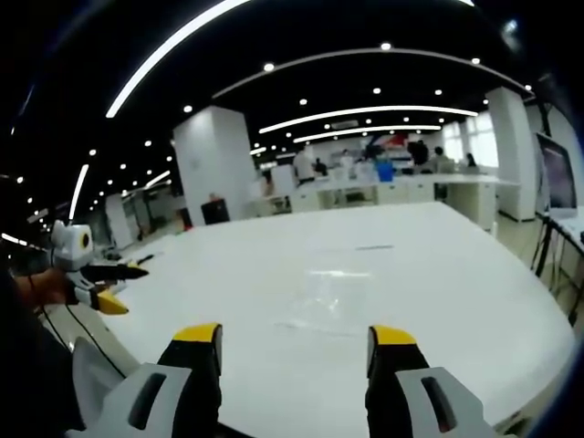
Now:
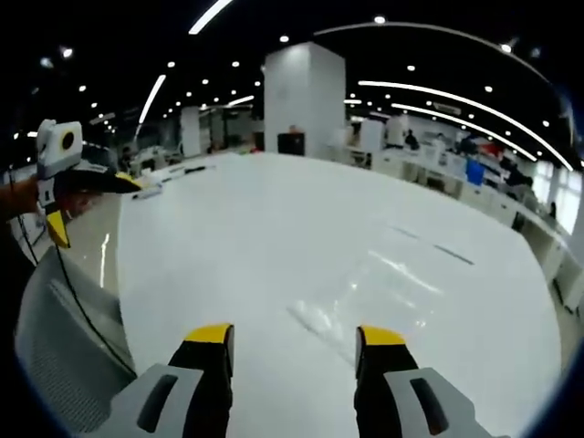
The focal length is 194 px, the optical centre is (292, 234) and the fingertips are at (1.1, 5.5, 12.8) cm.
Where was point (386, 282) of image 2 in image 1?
[331, 287]
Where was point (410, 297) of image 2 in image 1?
[352, 291]
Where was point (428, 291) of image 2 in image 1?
[366, 282]
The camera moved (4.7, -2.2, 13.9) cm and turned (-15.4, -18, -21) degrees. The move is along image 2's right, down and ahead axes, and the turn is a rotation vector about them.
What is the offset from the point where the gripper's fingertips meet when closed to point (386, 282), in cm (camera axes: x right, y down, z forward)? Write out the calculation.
Match in image 1: (331, 287)
Lens distortion: too large to triangulate
Depth by eye ≈ 29.1 cm
Right of the camera ≈ 15.7 cm
Down from the camera ≈ 7.9 cm
From the fingertips = (right, down, depth) − fingertips = (15.7, 7.9, 29.1) − (1.1, 5.5, 12.8) = (14.6, 2.4, 16.3) cm
Between the fingers? no
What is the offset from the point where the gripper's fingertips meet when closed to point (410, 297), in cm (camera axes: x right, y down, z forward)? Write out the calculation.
Match in image 1: (352, 291)
Lens distortion: too large to triangulate
Depth by eye ≈ 25.8 cm
Right of the camera ≈ 18.8 cm
Down from the camera ≈ 10.1 cm
From the fingertips = (right, down, depth) − fingertips = (18.8, 10.1, 25.8) − (1.1, 5.5, 12.8) = (17.7, 4.6, 13.0) cm
Between the fingers? no
